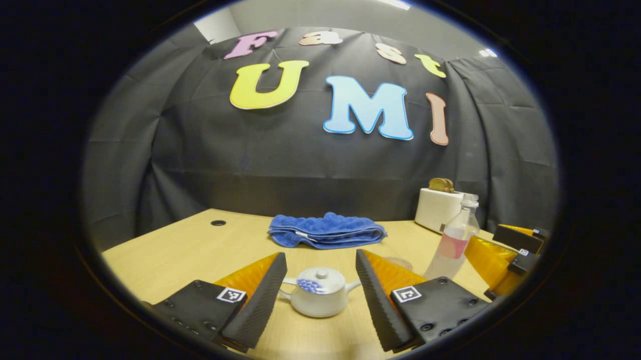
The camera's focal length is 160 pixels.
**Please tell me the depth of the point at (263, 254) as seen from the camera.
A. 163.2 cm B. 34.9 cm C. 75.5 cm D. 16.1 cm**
B

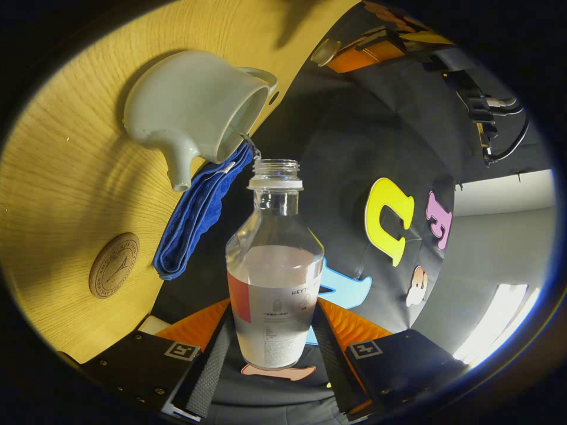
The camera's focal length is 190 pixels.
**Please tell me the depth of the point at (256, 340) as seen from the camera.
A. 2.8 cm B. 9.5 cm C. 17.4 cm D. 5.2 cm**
B

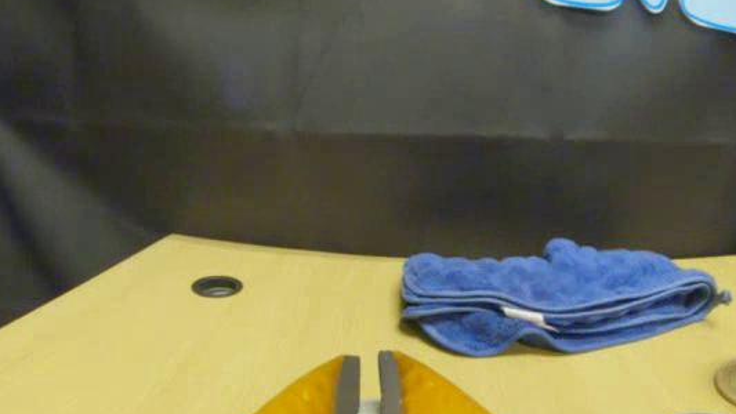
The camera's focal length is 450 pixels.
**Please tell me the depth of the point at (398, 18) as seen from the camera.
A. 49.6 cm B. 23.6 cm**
A

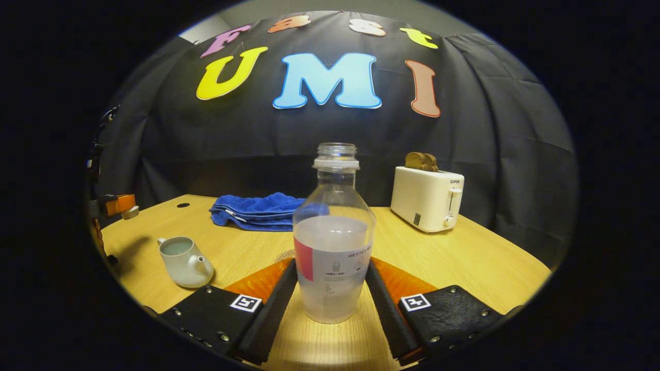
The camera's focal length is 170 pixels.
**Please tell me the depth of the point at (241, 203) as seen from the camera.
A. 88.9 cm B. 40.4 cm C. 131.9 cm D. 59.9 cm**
B

